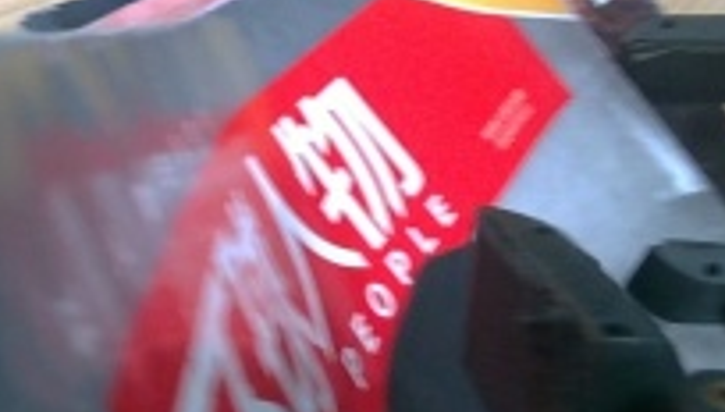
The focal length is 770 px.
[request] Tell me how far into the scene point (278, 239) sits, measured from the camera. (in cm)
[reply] 10.9
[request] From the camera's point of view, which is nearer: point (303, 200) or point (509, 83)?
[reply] point (303, 200)
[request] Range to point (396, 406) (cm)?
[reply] 11.3
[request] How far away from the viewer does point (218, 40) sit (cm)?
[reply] 12.6
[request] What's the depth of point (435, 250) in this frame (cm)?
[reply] 14.0
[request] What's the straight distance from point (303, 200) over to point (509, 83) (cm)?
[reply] 8.1
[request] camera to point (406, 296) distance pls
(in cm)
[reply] 12.8
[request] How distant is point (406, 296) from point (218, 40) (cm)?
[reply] 5.2
